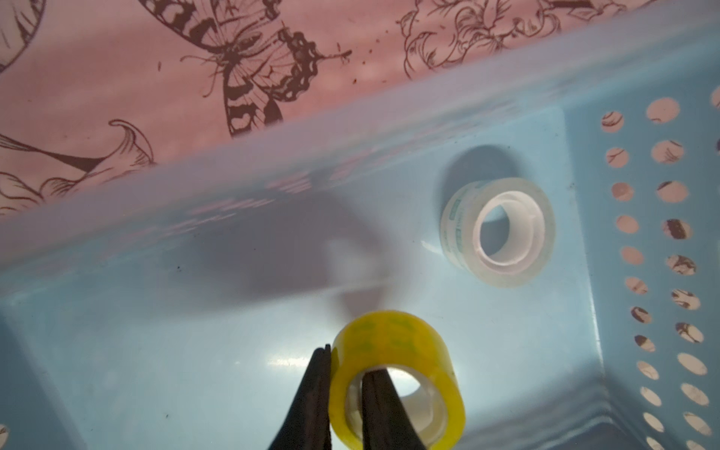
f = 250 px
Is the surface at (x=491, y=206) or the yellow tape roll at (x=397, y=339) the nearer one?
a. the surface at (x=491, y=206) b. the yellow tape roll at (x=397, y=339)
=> b
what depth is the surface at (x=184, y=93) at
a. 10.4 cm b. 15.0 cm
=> a
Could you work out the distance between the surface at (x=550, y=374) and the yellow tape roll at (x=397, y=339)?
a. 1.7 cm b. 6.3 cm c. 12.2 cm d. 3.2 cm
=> c
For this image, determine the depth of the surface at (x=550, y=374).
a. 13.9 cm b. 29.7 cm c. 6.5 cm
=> a
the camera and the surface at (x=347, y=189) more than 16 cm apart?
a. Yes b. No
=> b
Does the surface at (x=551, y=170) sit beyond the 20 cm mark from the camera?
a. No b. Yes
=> a
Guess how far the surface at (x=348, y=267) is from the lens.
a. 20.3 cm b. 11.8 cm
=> b
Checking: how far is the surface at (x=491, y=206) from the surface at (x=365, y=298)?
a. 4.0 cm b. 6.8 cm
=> b
